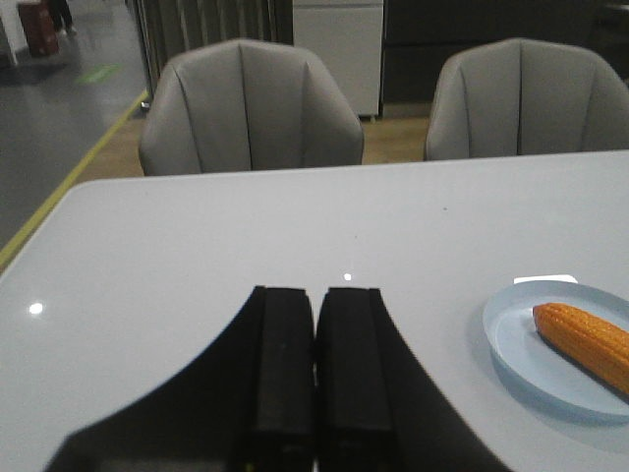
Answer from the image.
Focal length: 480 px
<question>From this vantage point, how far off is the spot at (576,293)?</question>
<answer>Around 55.1 centimeters.</answer>
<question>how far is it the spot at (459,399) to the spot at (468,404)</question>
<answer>Around 0.8 centimeters.</answer>
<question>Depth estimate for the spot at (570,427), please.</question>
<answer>Around 41.2 centimeters.</answer>
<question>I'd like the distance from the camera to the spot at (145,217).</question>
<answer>Around 75.3 centimeters.</answer>
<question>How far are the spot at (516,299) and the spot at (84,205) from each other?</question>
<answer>Around 66.5 centimeters.</answer>
